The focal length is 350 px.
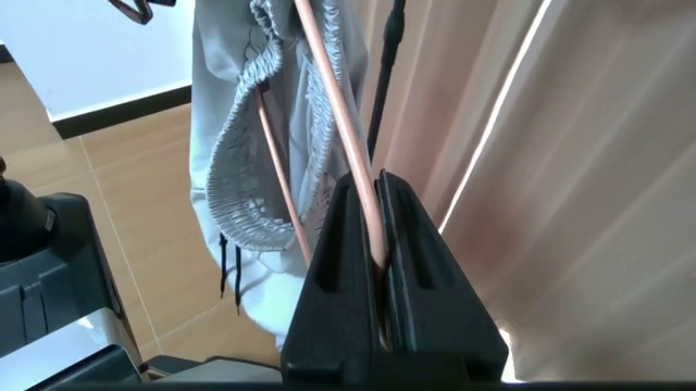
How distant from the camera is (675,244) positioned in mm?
563

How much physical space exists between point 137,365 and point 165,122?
1.452 metres

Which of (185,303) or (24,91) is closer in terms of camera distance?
(185,303)

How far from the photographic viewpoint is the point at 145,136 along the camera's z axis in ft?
5.059

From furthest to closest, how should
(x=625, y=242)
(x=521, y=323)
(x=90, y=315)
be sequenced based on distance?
1. (x=521, y=323)
2. (x=625, y=242)
3. (x=90, y=315)

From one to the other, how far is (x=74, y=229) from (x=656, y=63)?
81.2cm

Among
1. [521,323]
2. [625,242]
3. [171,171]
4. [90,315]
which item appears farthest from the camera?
[171,171]

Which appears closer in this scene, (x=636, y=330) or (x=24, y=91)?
(x=636, y=330)

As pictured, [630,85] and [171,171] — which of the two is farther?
[171,171]

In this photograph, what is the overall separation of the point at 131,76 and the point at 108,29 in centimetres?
21.3

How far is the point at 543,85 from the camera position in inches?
22.23

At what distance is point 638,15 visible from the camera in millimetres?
469

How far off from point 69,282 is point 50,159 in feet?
4.538

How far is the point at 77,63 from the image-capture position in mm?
1405

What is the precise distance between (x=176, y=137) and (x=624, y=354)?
1.663 meters

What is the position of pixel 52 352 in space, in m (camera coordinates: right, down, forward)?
(-0.308, 0.164, 0.367)

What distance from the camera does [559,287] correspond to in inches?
30.53

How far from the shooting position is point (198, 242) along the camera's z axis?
1217 millimetres

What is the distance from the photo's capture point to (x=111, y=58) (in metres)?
1.459

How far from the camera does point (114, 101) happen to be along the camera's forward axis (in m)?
1.584

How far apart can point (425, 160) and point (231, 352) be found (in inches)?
29.77

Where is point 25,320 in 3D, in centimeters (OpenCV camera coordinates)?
(-35.7, 13.9, 38.9)

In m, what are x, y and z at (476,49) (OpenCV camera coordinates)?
(0.238, -0.268, 0.638)
